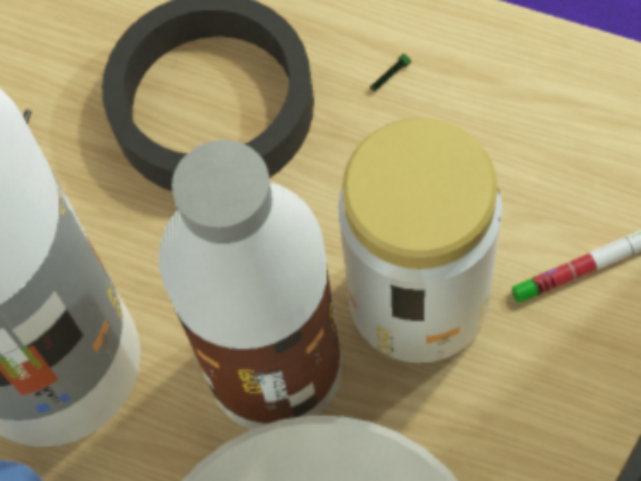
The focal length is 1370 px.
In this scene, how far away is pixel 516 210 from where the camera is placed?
0.61m

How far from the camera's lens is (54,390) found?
20.74 inches

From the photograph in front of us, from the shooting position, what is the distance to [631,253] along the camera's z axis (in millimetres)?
596

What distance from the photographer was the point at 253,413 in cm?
55.4

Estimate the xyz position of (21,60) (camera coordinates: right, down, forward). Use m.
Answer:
(-0.144, -0.087, 0.661)

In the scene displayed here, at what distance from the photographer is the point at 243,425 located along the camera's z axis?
1.901 ft

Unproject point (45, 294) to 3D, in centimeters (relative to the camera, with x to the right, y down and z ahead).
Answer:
(-9.3, 1.8, 46.7)

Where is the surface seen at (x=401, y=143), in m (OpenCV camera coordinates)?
(0.030, -0.036, 0.498)

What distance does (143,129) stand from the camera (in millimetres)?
641

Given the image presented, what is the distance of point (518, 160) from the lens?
62.3 centimetres

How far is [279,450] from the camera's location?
546 millimetres

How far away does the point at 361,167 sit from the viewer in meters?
0.49
